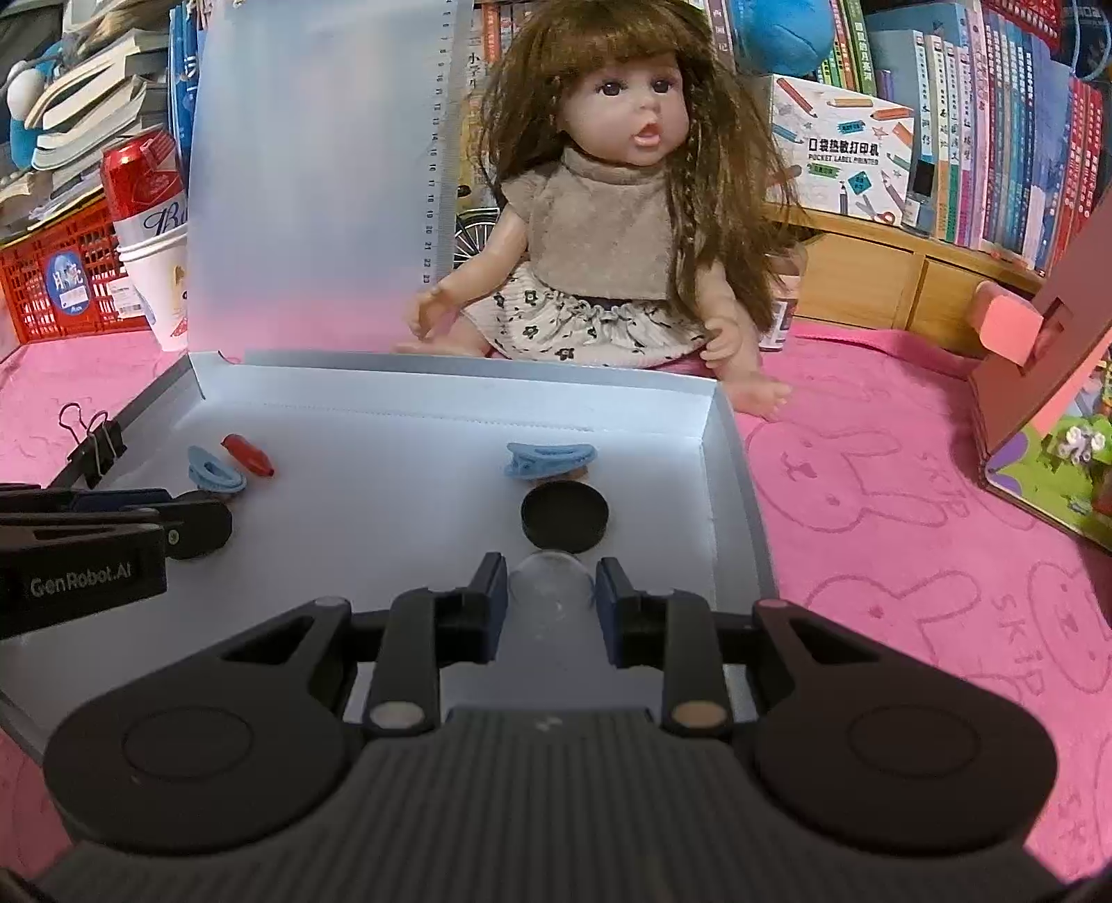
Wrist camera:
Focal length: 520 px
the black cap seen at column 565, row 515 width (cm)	3.3
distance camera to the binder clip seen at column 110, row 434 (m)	0.194
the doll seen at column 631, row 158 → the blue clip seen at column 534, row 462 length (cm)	16.2
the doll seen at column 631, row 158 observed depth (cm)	23.4
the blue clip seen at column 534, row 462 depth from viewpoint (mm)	215
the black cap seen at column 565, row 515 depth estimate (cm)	19.7
